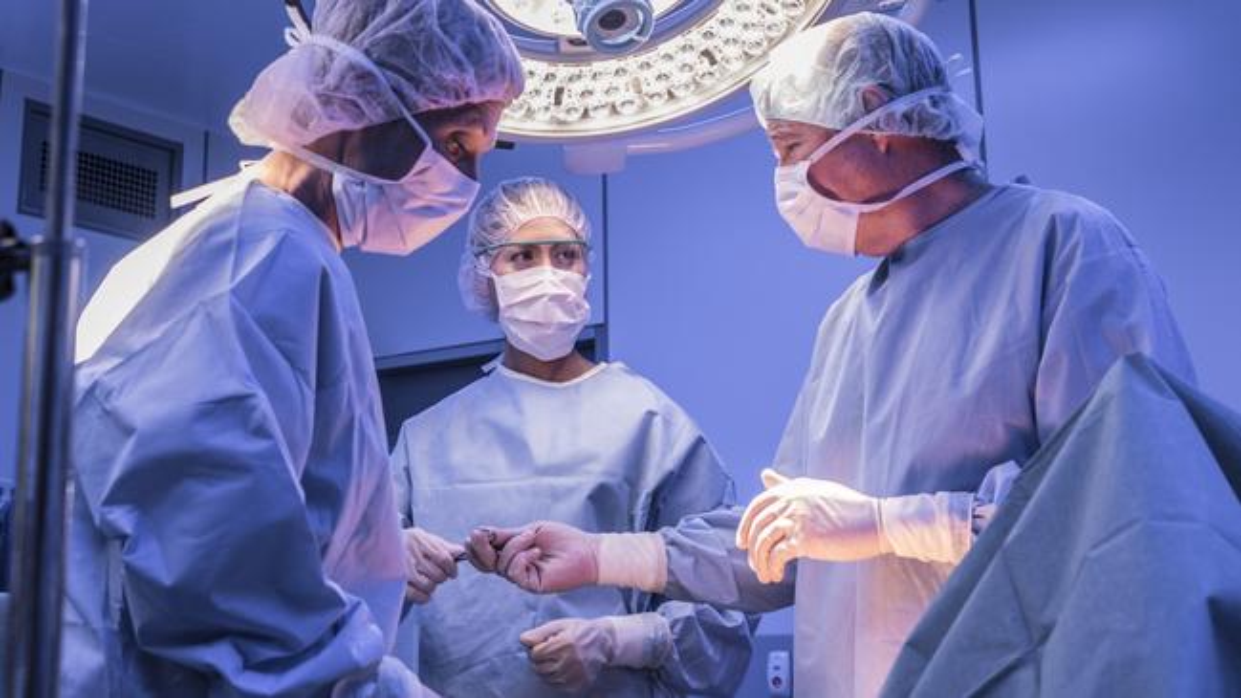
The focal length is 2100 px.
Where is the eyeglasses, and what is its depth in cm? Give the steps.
Position in the image: (540, 253)
Opposite edges: (475, 253), (587, 253)
Apparent span = 587 - 475 = 112 px
True span: about 16.7 cm
Depth = focal length * true span / apparent span = 2100 * 16.7 / 112 = 313.1 cm
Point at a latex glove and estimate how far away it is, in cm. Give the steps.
Position in the image: (595, 647)
Opposite edges: (530, 656), (670, 635)
Apparent span = sqrt((670 - 530)^2 + (656 - 635)^2) = 142 px
True span: about 19.0 cm
Depth = focal length * true span / apparent span = 2100 * 19.0 / 142 = 281.0 cm
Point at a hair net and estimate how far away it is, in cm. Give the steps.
Position in the image: (855, 67)
Opposite edges: (763, 67), (981, 117)
Apparent span = sqrt((981 - 763)^2 + (117 - 67)^2) = 224 px
True span: about 26.6 cm
Depth = focal length * true span / apparent span = 2100 * 26.6 / 224 = 249.4 cm
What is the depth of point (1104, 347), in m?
2.288
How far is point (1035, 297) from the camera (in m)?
2.364
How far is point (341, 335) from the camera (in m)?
2.074
